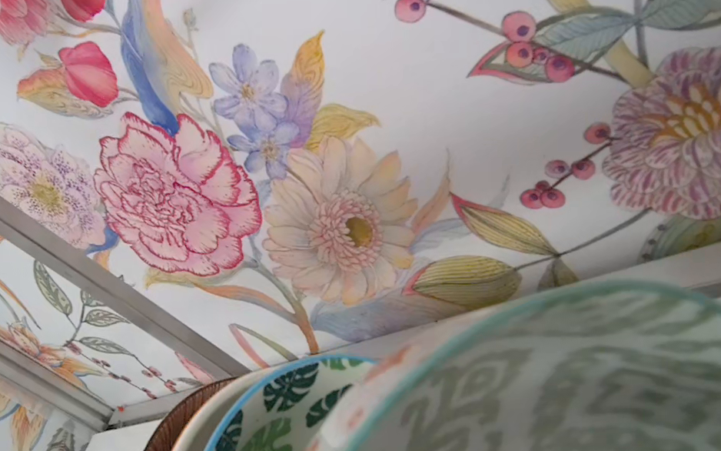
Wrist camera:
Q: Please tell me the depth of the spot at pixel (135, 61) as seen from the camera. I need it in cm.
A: In camera coordinates, the spot at pixel (135, 61) has a depth of 29.0 centimetres.
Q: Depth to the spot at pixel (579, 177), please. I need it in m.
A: Measured from the camera, the spot at pixel (579, 177) is 0.287 metres away.
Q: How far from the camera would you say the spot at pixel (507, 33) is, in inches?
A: The range from the camera to the spot at pixel (507, 33) is 9.9 inches.
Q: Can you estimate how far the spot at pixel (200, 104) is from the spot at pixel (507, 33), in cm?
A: Going straight from the spot at pixel (507, 33) to the spot at pixel (200, 104) covers 16.7 centimetres.
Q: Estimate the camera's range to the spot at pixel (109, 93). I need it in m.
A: The depth of the spot at pixel (109, 93) is 0.308 metres.
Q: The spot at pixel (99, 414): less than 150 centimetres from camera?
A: Yes.
